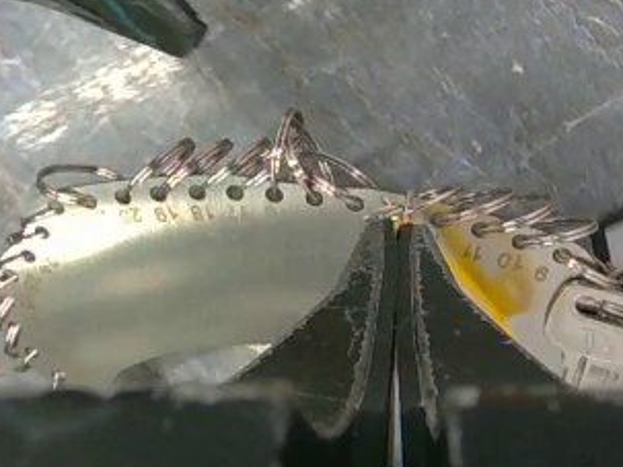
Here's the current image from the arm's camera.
In this image, the depth of the surface at (475,217) is roughly 7.0 inches.
In this image, the depth of the surface at (593,130) is roughly 9.0 inches.
In this image, the depth of the surface at (239,29) is roughly 9.5 inches.
In this image, the depth of the surface at (251,163) is roughly 7.4 inches.
In this image, the depth of the surface at (535,330) is roughly 7.2 inches.
